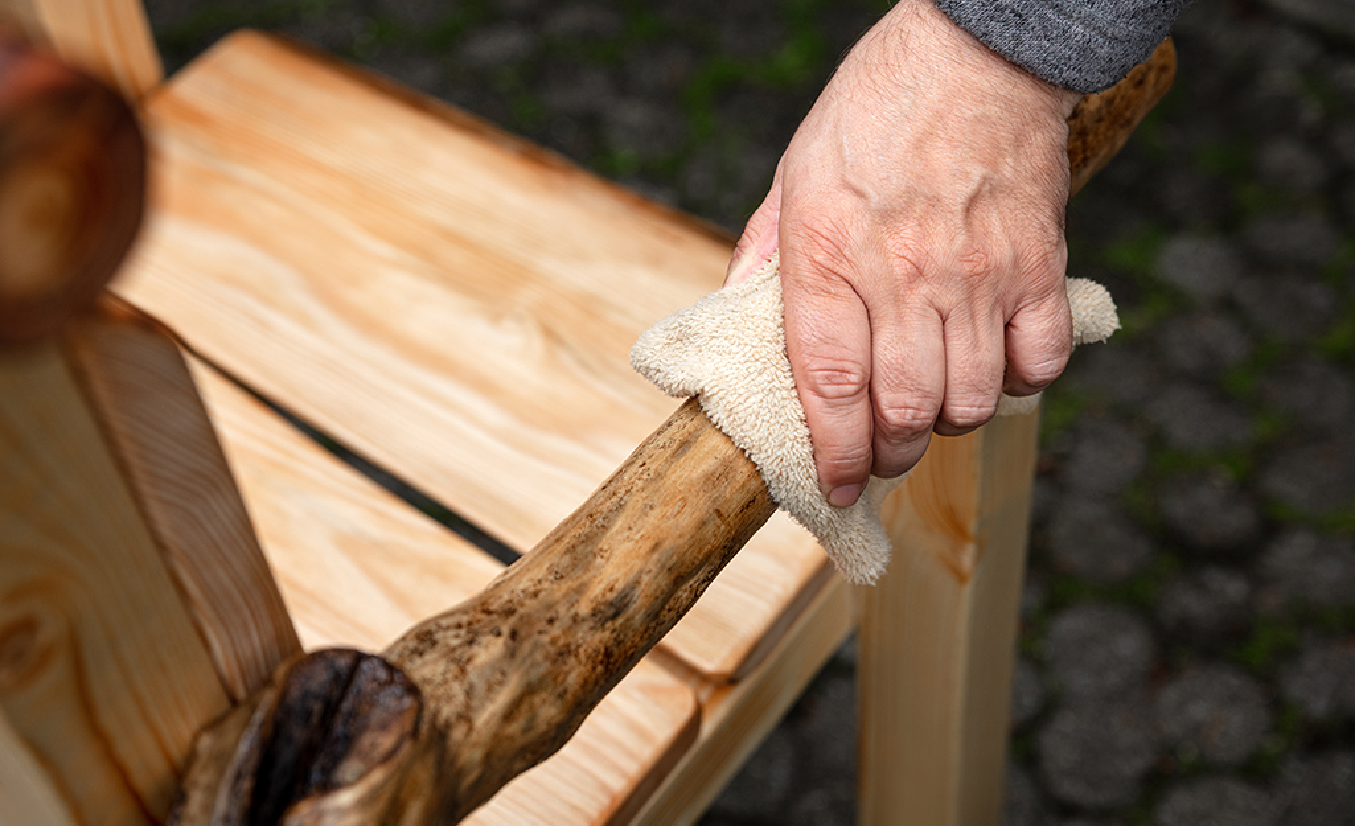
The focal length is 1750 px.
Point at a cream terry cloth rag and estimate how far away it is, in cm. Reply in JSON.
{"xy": [772, 407], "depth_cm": 56.3}
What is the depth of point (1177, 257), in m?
1.266
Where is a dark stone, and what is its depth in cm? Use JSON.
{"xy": [1099, 652], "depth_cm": 108.4}
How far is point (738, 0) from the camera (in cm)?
146.9
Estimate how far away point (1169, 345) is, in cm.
121.9
